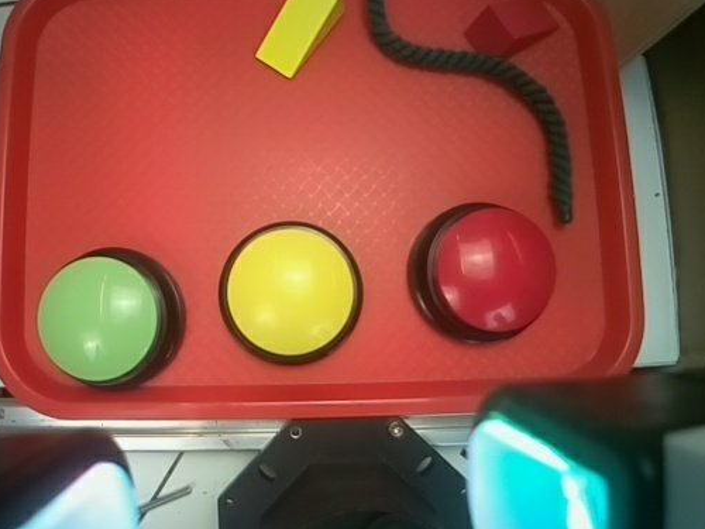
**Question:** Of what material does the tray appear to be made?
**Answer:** The tray appears to be made of moulded plastic with a textured surface.

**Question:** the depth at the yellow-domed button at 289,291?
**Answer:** The yellow-domed button at 289,291 lies at roughly 26.0cm from the camera.

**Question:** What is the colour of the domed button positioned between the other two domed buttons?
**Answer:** Bright yellow

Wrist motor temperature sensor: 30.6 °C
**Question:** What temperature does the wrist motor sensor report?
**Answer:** The wrist motor sensor reports a temperature of 30.6 °C.

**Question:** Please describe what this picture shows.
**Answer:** The picture shows a tray holding three domed push buttons, a length of dark twisted rope and two small blocks, with parts of the gripper visible at the lower edge.

